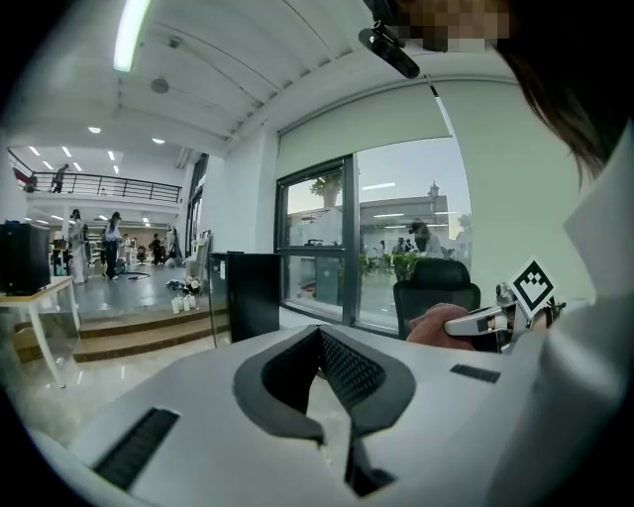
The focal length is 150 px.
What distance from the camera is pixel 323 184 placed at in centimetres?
141.7

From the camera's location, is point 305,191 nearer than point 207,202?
Yes

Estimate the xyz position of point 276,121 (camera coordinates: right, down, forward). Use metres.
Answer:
(-0.477, -1.625, 1.466)

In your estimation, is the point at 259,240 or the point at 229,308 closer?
the point at 229,308

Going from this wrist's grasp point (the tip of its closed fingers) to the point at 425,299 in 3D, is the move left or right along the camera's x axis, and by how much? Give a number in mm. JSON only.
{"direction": "right", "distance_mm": 626}

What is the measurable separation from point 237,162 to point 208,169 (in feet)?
5.272

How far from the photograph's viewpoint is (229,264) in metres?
0.766

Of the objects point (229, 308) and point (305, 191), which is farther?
point (305, 191)

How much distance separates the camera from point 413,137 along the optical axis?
0.833 m

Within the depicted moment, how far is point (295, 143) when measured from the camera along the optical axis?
1492mm

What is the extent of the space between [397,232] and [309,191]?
3.187 feet

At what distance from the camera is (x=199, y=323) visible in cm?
158.7

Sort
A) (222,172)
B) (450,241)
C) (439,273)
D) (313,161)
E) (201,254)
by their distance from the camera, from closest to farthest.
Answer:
(439,273), (450,241), (313,161), (222,172), (201,254)

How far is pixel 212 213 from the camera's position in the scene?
2.296 metres

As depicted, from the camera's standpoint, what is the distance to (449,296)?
669 mm

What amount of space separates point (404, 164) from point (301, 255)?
1239 millimetres

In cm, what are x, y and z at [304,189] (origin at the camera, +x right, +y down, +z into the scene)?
(-11.9, -68.8, 156.0)

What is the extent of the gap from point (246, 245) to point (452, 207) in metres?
1.903

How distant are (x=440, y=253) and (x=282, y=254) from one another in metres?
1.512

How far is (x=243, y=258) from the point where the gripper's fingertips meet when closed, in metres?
0.843

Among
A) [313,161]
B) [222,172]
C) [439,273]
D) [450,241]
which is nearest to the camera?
[439,273]

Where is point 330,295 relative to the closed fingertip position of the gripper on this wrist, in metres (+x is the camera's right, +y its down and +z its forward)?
(0.140, 0.379, 1.343)

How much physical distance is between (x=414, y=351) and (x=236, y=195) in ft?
7.197

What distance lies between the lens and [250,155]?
64.72 inches

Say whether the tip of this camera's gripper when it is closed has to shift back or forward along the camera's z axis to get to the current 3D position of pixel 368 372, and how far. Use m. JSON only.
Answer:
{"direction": "back", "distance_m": 0.051}

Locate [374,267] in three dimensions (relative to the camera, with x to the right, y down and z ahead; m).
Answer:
(0.486, 0.127, 1.171)

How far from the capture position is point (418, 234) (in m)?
0.948
